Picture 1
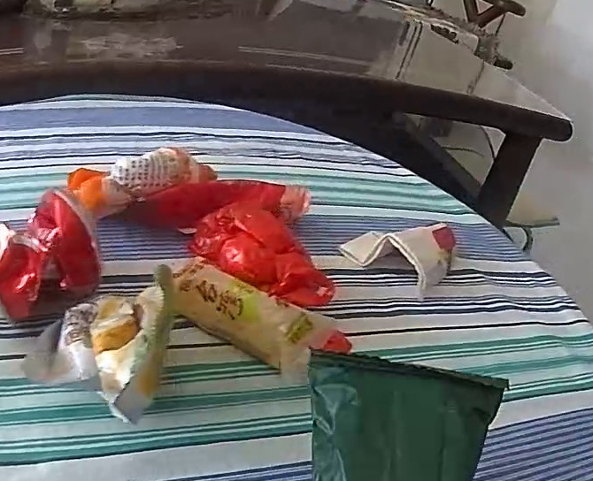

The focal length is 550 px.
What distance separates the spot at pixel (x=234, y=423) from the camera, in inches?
~9.3 inches
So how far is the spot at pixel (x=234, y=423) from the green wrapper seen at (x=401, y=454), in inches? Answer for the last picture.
~6.0 inches
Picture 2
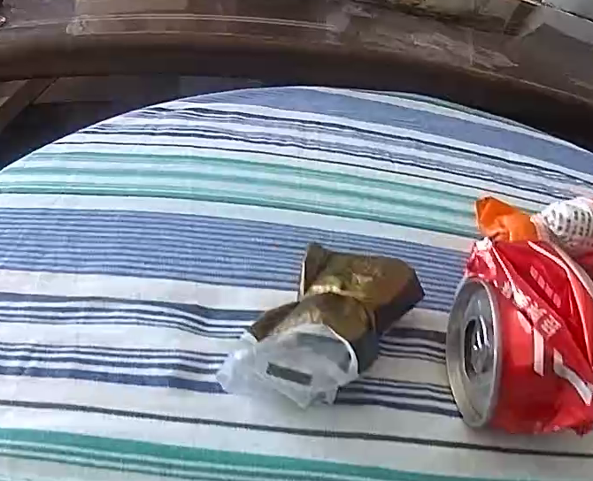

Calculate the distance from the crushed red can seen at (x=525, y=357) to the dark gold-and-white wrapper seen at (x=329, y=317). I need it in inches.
~2.6 inches
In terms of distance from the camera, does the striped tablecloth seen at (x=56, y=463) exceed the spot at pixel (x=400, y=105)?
no
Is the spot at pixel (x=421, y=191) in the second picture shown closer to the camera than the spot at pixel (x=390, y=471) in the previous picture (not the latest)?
no
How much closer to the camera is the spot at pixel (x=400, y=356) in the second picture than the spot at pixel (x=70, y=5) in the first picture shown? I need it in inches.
17.3 inches
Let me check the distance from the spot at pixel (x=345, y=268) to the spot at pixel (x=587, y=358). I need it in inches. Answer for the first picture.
~7.1 inches
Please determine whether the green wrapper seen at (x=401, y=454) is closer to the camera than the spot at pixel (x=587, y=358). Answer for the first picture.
yes
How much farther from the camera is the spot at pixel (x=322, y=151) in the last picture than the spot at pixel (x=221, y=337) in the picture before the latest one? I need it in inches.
3.1 inches
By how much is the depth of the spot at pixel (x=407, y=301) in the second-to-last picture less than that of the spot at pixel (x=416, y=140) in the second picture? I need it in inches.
2.1 inches
